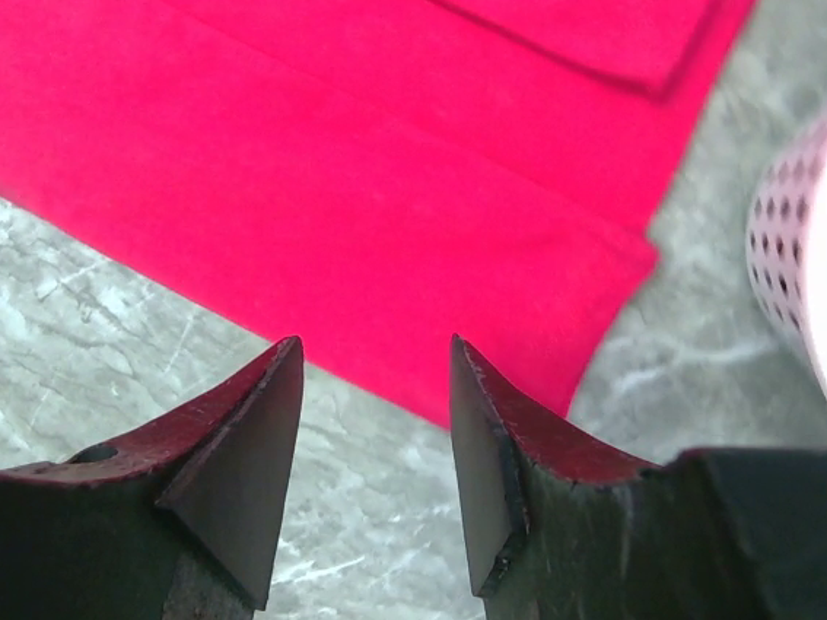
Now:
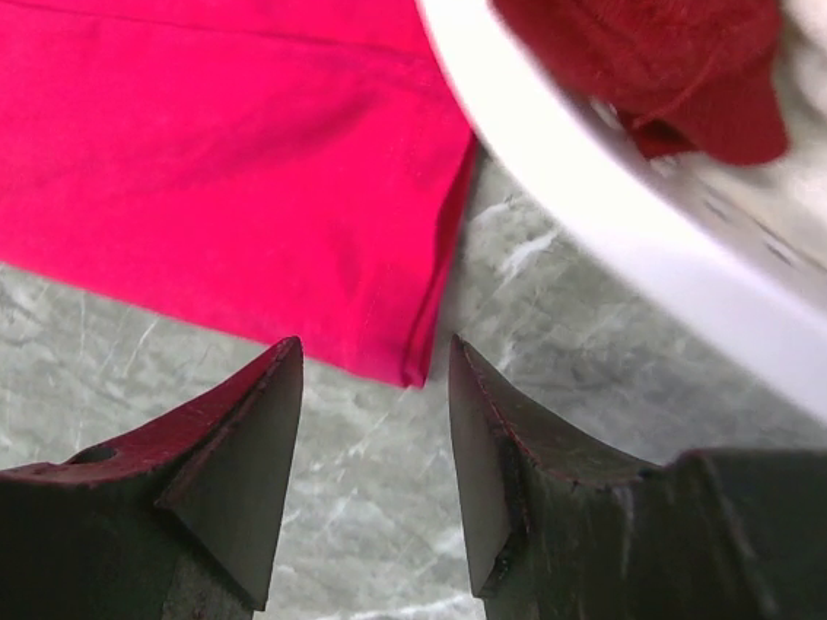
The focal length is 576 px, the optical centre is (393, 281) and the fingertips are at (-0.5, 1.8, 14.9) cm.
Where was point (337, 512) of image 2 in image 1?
[402, 562]
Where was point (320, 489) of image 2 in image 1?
[392, 539]
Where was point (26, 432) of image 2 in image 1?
[55, 437]
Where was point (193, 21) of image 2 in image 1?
[418, 121]
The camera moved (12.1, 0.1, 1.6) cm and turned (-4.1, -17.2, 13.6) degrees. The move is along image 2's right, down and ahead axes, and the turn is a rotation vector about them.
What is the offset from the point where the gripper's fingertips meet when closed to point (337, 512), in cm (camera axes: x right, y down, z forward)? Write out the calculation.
In image 1: (402, 562)
Lens distortion: small
Corrected for the turn = (402, 562) rotated by (4.1, 17.2, -13.6) degrees = (642, 499)
Parallax in x = 642 - 337 = 305 px
Pixels from centre = 642 - 393 = 249 px
Depth = (focal length * move right - pixels from centre * move ahead) / parallax = (576 * 12.1 - 249 * 1.6) / 305 = (6969.6 - 398.4) / 305 = 6571.2 / 305 = 21.5 cm
Right of the camera = (x - centre x) * depth / focal length = (337 - 393) * 21.5 / 576 = -2.1 cm
Down from the camera = (y - centre y) * depth / focal length = (512 - 281) * 21.5 / 576 = 8.6 cm
Offset = (right, down, depth) - fingertips = (-2.1, 8.6, 21.5) - (-0.5, 1.8, 14.9) = (-1.6, 6.8, 6.6) cm
Is that point where the fingertips would close? no
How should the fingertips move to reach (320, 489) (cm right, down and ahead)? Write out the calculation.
In image 1: (392, 539)
Lens distortion: small
Corrected for the turn = (392, 539) rotated by (4.1, 17.2, -13.6) degrees = (625, 477)
Parallax in x = 625 - 320 = 305 px
Pixels from centre = 625 - 393 = 232 px
Depth = (focal length * move right - pixels from centre * move ahead) / parallax = (576 * 12.1 - 232 * 1.6) / 305 = (6969.6 - 371.2) / 305 = 6598.4 / 305 = 21.6 cm
Right of the camera = (x - centre x) * depth / focal length = (320 - 393) * 21.6 / 576 = -2.7 cm
Down from the camera = (y - centre y) * depth / focal length = (489 - 281) * 21.6 / 576 = 7.8 cm
Offset = (right, down, depth) - fingertips = (-2.7, 7.8, 21.6) - (-0.5, 1.8, 14.9) = (-2.2, 6.0, 6.7) cm
Is that point where the fingertips would close? no
